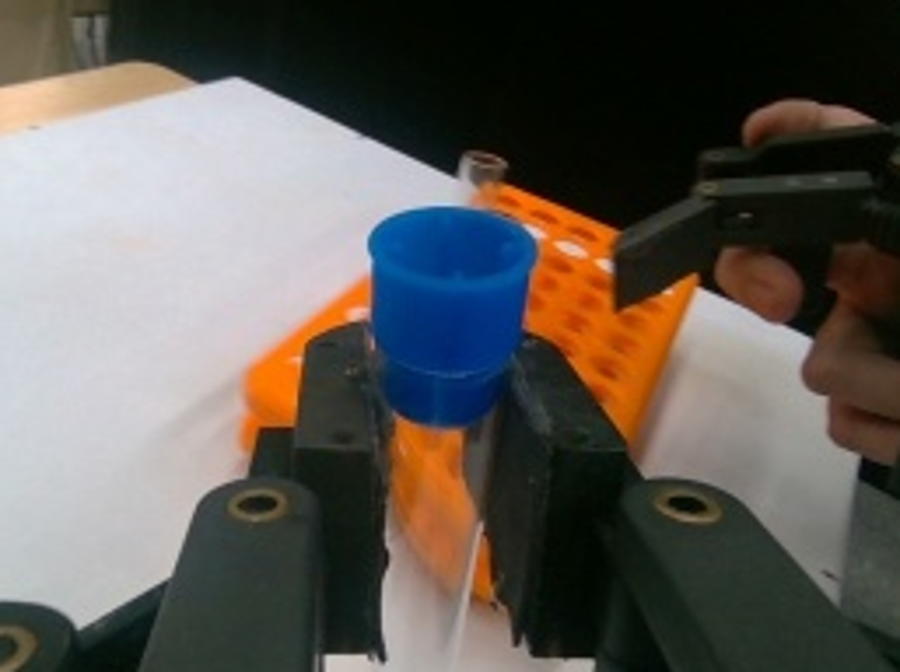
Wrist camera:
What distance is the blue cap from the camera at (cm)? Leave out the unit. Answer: 9.4
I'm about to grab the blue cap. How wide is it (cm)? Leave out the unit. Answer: 1.7
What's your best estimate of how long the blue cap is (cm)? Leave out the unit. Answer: 2.6
